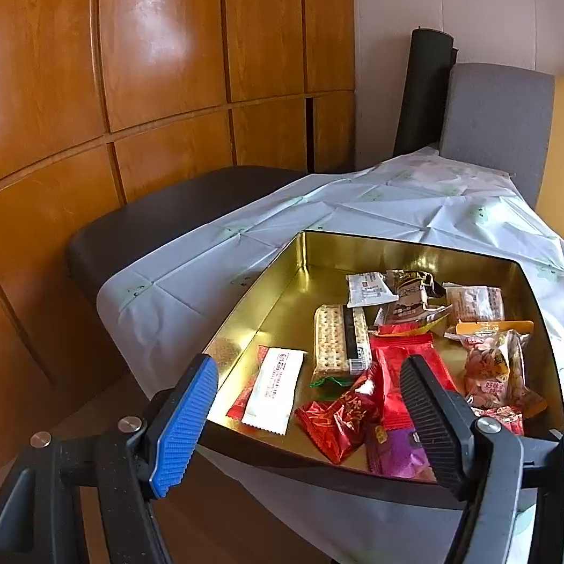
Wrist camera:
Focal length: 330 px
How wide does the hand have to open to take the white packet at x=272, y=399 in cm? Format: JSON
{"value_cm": 3.2}
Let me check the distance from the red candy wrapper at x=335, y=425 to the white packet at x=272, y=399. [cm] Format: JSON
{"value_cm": 5.5}
